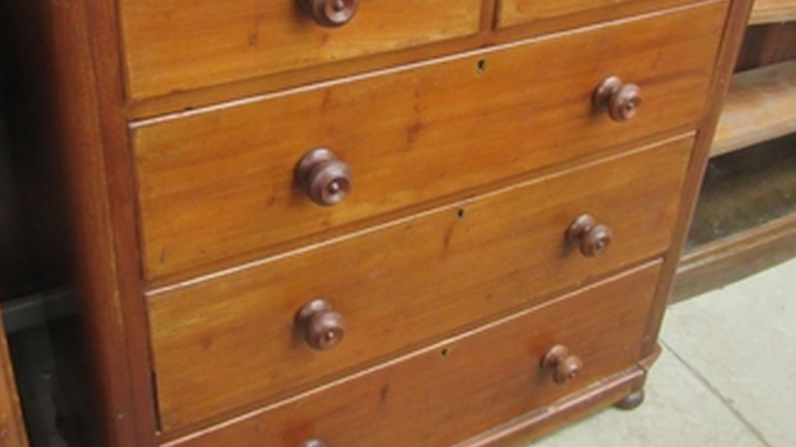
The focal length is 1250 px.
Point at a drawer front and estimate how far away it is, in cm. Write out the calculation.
Location: (411, 133)
Edge pixels: (141, 207), (716, 55)
Span in the image = √((716 − 141)² + (207 − 55)²) = 595 px
Actual span ≈ 77.2 cm
Distance from the camera = focal length × actual span / span in the image = 1250 × 77.2 / 595 = 162.2 cm
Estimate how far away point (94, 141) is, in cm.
140.8
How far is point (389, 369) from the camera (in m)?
1.823
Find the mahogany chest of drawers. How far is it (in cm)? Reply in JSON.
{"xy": [364, 106], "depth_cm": 156.0}
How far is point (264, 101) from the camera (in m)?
1.478
